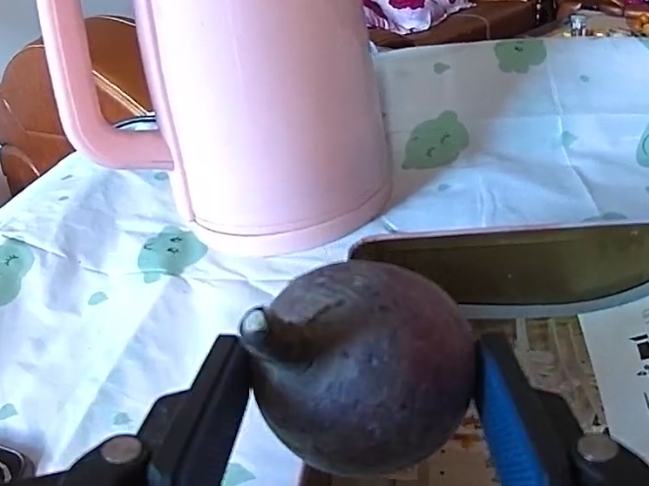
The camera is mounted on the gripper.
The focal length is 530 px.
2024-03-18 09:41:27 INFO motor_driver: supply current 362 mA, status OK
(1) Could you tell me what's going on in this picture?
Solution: A gripper is holding a round, dark purple fruit above a table with a patterned cloth, with a pink jug-like container standing behind it.
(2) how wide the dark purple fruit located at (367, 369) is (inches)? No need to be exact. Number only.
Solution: 2
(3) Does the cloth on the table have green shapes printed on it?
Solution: Yes, the white cloth has green shapes printed on it.
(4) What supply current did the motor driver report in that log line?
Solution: The motor driver reported a supply current of 362 mA.
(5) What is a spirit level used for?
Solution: A spirit level is used to check whether a surface is perfectly horizontal or vertical.
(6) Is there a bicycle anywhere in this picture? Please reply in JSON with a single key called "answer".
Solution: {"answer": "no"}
